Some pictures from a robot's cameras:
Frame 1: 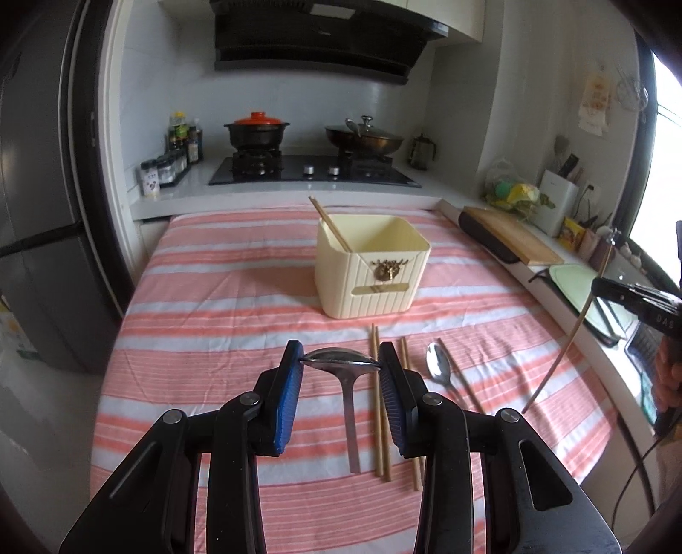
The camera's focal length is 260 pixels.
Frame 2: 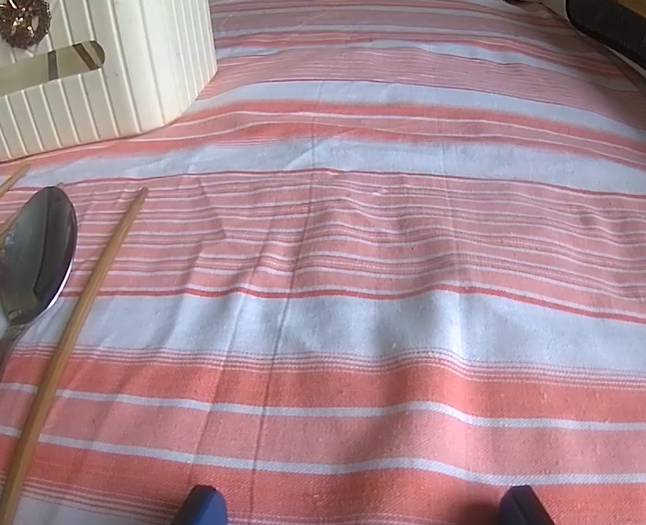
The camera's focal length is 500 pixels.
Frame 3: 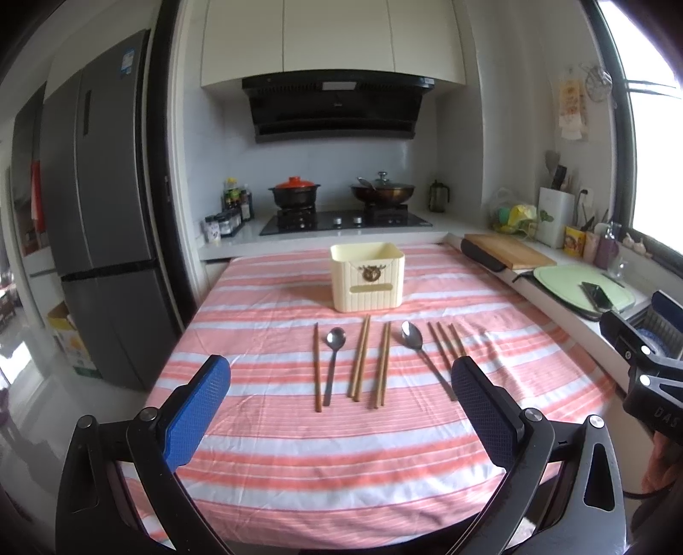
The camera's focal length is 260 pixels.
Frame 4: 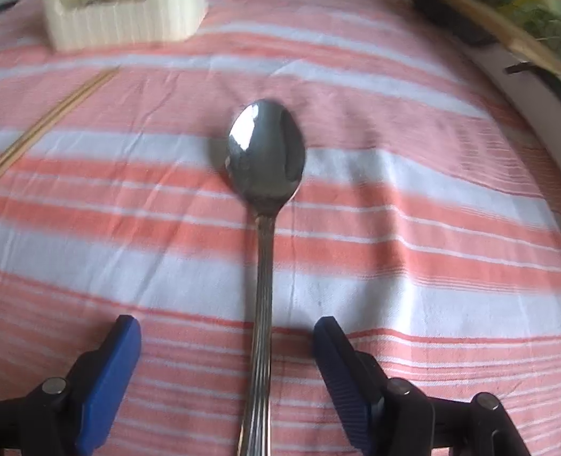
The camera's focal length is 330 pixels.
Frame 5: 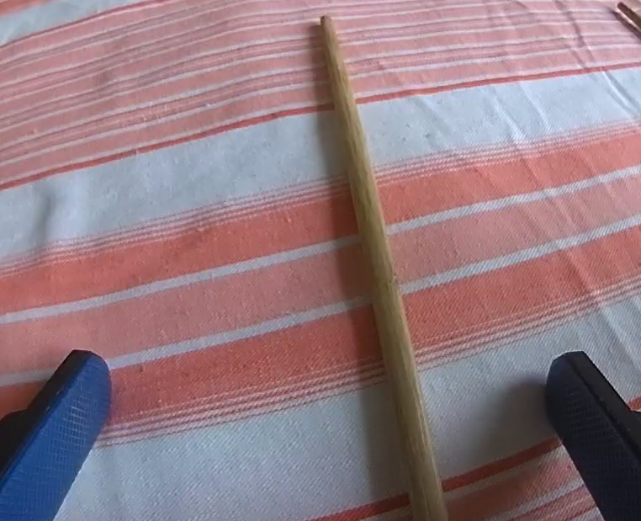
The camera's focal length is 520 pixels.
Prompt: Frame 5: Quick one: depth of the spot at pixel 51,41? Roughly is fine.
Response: 173 mm

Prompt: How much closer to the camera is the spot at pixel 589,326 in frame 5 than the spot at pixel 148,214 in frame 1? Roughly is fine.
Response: 497 mm

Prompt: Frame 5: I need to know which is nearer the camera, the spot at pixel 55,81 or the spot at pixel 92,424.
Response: the spot at pixel 92,424

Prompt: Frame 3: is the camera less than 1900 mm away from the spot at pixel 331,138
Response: yes

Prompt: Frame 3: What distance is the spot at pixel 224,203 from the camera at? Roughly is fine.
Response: 1243 mm

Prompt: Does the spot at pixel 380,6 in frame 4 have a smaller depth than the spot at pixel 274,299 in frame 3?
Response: yes

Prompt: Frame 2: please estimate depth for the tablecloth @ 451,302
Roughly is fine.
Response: 157 mm

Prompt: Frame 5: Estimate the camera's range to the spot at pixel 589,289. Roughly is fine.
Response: 119 mm

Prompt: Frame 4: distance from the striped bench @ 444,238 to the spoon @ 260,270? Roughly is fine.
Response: 100 mm

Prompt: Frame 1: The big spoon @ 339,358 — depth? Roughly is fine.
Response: 116 mm

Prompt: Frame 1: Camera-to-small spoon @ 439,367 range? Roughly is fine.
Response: 347 mm

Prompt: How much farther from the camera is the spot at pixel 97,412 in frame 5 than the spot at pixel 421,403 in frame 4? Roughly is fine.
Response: 33 mm

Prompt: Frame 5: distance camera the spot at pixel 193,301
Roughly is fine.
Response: 121 mm

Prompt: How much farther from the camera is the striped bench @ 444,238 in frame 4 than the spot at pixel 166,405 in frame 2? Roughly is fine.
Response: 22 mm

